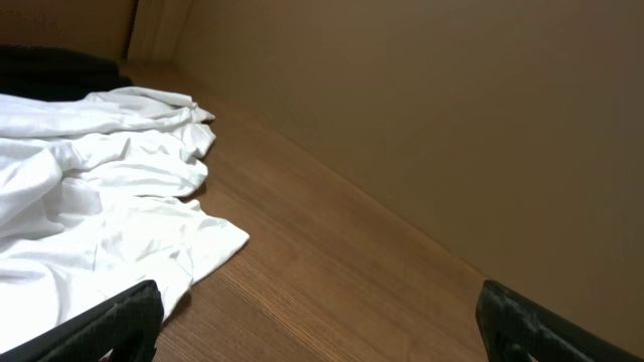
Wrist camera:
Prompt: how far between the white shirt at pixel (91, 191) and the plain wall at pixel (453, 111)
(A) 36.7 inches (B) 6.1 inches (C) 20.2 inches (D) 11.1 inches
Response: C

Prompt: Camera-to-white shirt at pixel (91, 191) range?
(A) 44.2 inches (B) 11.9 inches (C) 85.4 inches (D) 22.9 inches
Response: B

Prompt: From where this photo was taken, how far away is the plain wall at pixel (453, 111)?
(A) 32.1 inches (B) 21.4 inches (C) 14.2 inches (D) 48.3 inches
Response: B

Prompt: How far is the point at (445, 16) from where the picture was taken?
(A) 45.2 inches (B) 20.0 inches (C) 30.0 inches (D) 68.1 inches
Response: B

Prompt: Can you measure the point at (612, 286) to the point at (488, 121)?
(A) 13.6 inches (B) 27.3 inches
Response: A

